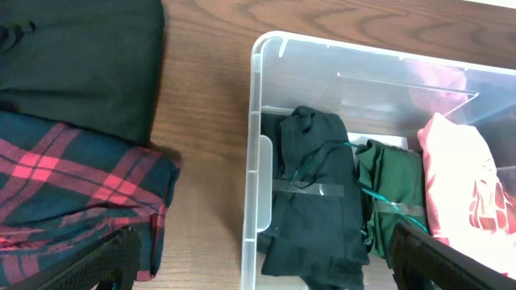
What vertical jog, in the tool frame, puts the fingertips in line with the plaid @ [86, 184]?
down: 7.5 centimetres

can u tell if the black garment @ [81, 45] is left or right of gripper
left

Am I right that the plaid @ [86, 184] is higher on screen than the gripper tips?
yes

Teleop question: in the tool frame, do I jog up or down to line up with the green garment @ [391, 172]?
down

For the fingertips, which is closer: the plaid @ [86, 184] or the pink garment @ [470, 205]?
the plaid

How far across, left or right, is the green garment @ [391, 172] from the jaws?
right: 15.4 centimetres

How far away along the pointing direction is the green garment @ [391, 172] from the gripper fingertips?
18.9 centimetres

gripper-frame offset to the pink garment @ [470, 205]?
right: 24.6 centimetres / down: 12.4 centimetres / forward: 17.1 centimetres

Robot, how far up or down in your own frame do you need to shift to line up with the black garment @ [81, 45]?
up: 4.4 centimetres

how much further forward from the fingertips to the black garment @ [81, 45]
24.6 centimetres

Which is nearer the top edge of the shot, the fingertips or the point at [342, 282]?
the fingertips

